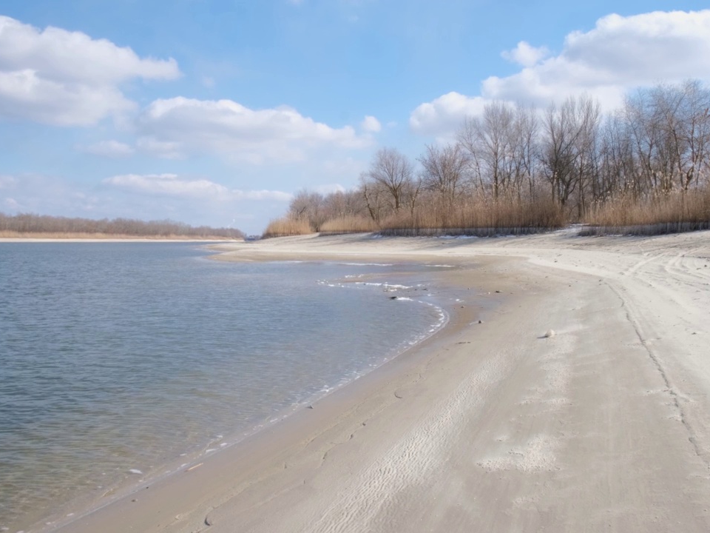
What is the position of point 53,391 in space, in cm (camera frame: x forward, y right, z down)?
(628, -336, 139)

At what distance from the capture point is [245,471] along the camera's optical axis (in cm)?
392

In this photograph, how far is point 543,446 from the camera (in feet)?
11.2

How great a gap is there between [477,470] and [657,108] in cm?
4125

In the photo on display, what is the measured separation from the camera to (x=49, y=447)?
466cm

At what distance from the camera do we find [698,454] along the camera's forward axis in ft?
9.60

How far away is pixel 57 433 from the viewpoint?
4986mm

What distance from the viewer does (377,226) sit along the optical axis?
149 feet

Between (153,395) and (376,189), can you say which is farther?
(376,189)

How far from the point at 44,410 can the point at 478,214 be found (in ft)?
96.2

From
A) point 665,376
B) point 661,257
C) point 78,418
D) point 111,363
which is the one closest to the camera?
point 665,376

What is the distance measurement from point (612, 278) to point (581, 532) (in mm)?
10786

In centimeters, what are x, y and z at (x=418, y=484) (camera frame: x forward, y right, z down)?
(316, 38, 128)

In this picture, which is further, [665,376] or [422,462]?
[665,376]

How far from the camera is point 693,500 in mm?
2490

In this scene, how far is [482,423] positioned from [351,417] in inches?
49.5

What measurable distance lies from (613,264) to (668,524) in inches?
542

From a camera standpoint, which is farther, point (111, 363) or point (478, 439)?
point (111, 363)

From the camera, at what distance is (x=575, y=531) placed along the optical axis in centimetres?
241

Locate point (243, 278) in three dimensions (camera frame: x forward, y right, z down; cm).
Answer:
(2047, -412, 45)

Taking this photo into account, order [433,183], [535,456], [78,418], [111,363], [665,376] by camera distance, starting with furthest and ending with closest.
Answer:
[433,183] → [111,363] → [78,418] → [665,376] → [535,456]

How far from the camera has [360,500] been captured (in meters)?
3.08

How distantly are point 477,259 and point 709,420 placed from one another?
2016cm
